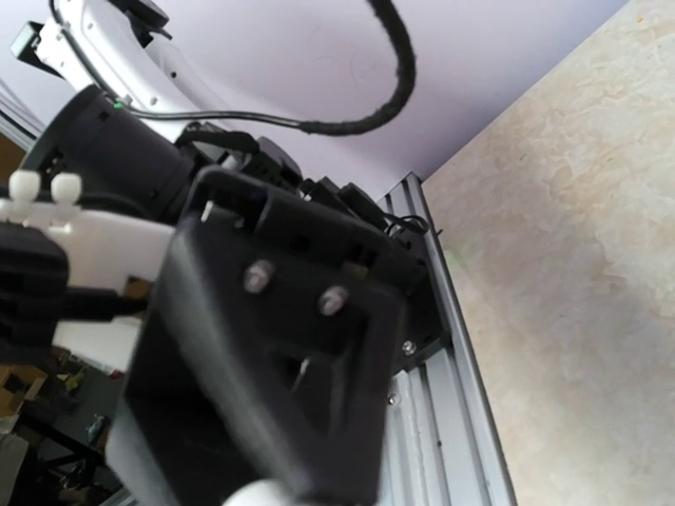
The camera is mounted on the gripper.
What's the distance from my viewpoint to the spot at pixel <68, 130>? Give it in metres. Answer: 0.192m.
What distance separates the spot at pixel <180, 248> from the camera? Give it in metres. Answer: 0.129m.
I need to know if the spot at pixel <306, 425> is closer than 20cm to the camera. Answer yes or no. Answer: Yes.
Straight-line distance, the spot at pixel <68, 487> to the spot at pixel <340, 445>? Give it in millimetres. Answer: 3105mm.
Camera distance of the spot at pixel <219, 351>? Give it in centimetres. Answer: 10.7cm.
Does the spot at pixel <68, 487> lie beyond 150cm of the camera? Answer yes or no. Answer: Yes.
